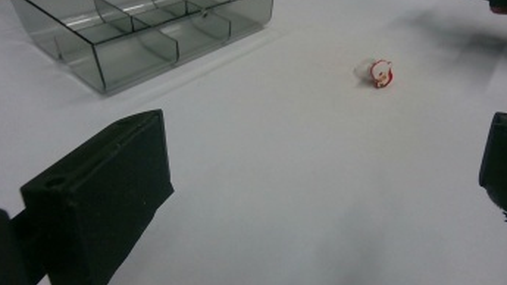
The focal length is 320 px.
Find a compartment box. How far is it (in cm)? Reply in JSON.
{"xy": [125, 18], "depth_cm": 27.5}
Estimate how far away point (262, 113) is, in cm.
24.0
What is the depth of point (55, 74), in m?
0.241
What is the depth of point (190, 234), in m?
0.161
